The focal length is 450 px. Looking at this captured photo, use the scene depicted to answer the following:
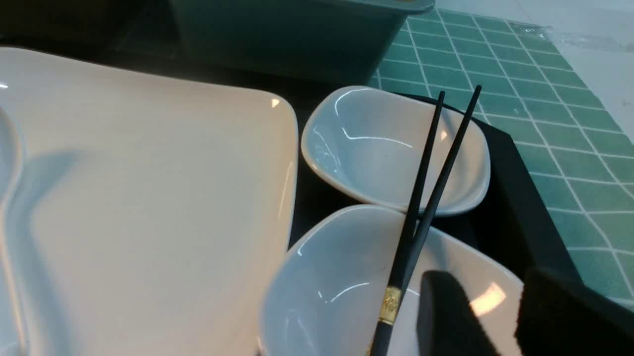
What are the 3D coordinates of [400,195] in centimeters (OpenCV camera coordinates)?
(5.1, 0.6, 31.1)

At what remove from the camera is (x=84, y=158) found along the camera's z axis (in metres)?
0.28

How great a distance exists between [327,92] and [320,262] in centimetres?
19.0

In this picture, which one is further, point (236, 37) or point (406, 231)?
point (236, 37)

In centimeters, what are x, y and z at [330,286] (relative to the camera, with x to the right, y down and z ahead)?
(0.2, 5.4, 24.1)

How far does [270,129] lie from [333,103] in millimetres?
49

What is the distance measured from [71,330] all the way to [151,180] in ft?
0.34

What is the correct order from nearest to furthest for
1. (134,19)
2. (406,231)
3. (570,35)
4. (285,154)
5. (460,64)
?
1. (406,231)
2. (285,154)
3. (134,19)
4. (460,64)
5. (570,35)

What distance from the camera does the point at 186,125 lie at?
1.053 feet

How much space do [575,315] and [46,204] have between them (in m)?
0.26

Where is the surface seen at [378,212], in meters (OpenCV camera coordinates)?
(0.029, 0.015, 0.252)

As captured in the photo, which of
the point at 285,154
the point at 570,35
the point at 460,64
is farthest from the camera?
the point at 570,35

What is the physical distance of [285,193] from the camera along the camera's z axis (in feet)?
0.93

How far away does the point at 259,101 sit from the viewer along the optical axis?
13.03 inches

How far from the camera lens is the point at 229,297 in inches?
8.95

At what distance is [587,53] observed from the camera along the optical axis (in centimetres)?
58.2

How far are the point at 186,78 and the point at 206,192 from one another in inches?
5.20

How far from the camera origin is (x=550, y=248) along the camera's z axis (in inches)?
10.07

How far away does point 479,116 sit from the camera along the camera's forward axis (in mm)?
415

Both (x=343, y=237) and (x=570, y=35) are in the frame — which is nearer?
(x=343, y=237)

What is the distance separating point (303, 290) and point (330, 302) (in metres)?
0.02

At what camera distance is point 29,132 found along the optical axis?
28.5cm
